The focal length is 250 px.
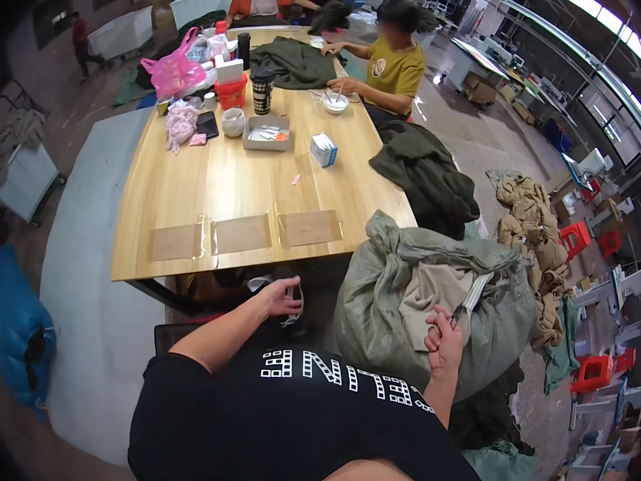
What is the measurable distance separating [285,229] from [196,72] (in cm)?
78.5

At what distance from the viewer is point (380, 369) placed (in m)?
0.45

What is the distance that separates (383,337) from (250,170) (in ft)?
2.10

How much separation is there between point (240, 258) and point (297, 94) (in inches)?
31.10

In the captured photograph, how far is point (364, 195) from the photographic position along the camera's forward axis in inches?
31.34

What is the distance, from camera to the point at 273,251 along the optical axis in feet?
2.21

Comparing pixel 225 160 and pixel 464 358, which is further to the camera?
pixel 225 160

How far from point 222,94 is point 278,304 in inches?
33.08

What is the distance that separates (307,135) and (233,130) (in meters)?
0.27

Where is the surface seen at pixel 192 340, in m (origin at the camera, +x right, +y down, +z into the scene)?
(-0.201, 0.155, 0.328)

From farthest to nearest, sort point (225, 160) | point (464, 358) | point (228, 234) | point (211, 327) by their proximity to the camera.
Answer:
point (225, 160) → point (228, 234) → point (464, 358) → point (211, 327)

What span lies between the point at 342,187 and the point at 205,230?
0.45 meters

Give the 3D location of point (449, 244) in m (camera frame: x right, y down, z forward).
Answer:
(0.300, 0.009, 0.524)

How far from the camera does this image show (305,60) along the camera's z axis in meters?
1.11

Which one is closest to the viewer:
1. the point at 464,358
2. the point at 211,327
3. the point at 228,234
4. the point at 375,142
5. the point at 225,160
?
the point at 211,327

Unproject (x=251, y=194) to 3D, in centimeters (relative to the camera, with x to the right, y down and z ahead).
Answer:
(-21.2, -14.0, 73.3)

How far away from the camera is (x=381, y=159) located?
871 millimetres

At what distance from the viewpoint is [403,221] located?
766 mm

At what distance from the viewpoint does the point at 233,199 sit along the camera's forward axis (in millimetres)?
715

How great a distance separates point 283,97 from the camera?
0.96 meters

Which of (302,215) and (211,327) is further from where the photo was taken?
(302,215)

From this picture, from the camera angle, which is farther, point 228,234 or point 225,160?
point 225,160

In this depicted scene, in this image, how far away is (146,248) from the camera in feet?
1.97
